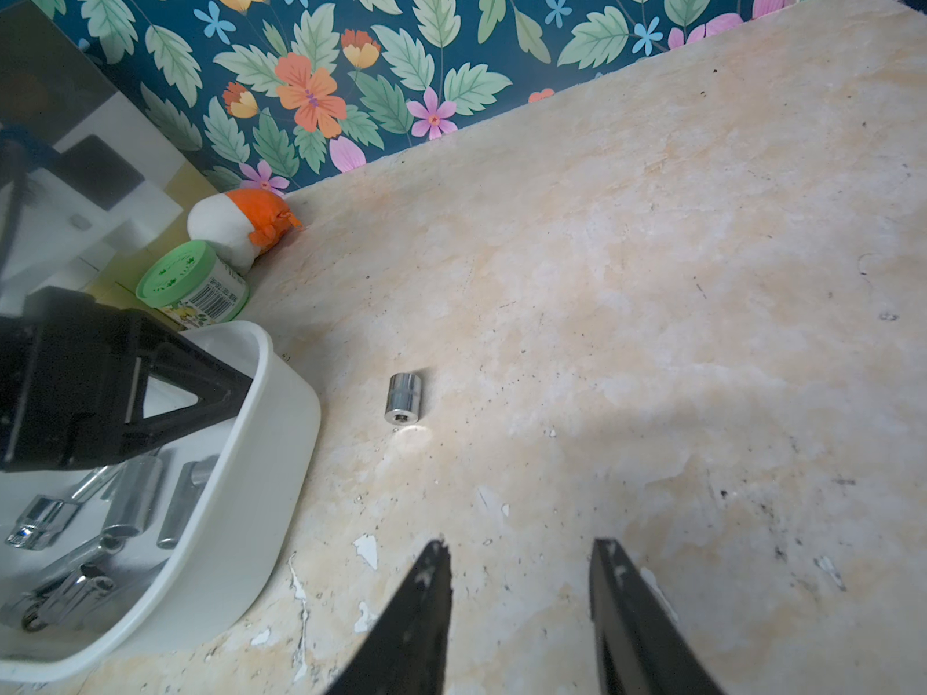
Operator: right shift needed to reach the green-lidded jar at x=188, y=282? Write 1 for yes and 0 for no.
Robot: 0
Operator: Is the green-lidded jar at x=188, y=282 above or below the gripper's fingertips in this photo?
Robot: above
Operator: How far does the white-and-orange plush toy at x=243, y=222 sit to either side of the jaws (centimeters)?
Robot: left 26.0
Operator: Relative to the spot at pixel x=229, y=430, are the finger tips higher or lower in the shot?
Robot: lower
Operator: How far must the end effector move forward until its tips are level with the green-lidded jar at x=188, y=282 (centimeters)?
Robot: 25.3
